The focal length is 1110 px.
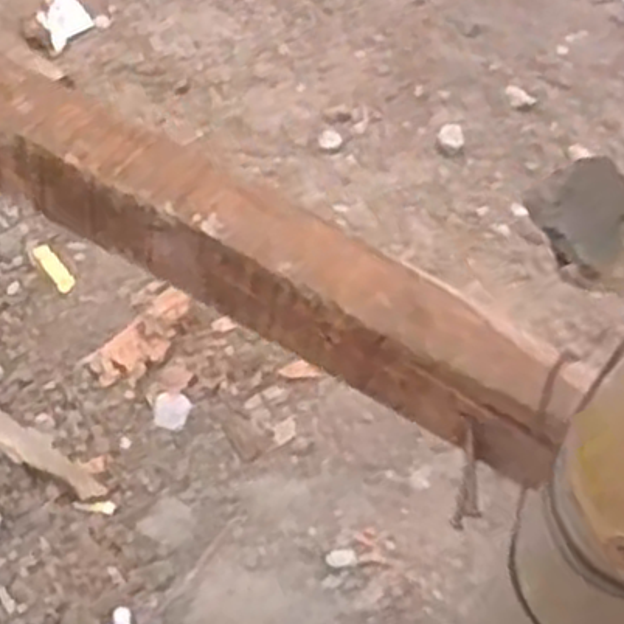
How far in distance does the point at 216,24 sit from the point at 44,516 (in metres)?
0.565

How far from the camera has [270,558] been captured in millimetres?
848

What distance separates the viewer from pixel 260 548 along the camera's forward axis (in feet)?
2.789

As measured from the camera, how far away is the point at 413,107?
1.116 metres

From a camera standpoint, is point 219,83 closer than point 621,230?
No

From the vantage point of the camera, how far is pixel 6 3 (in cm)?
110.4

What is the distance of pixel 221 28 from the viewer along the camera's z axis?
45.04 inches

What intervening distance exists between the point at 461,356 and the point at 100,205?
16.3 centimetres

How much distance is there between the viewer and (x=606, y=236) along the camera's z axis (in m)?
0.281

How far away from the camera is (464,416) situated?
43.3 centimetres

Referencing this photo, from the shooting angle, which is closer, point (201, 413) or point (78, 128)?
point (78, 128)

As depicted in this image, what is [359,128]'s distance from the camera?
1092 millimetres

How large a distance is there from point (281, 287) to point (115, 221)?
0.083m

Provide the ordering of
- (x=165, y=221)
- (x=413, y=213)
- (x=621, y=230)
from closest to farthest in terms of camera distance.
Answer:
(x=621, y=230) < (x=165, y=221) < (x=413, y=213)

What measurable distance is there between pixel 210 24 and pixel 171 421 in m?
0.465

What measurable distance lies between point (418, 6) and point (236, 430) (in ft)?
1.797

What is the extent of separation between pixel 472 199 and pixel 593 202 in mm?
788

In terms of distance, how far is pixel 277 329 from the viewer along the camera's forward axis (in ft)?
1.509

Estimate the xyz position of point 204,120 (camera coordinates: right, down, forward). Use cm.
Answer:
(-10.6, -18.8, 107.4)

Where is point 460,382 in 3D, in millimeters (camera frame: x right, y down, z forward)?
(54, 25, 417)

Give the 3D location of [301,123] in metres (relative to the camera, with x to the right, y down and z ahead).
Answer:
(-0.010, -0.187, 1.088)

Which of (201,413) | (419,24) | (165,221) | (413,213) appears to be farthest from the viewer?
(419,24)

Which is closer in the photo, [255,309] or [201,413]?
[255,309]
